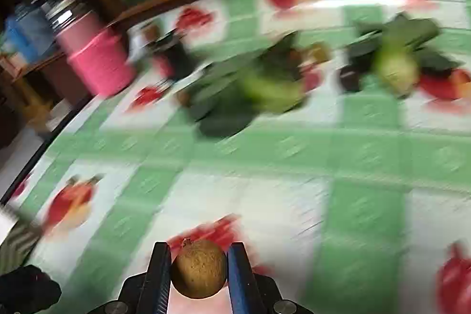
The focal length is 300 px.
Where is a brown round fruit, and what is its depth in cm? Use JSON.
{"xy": [200, 268], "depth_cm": 11.2}
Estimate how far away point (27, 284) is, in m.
0.173
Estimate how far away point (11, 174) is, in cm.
252.1
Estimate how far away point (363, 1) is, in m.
0.309
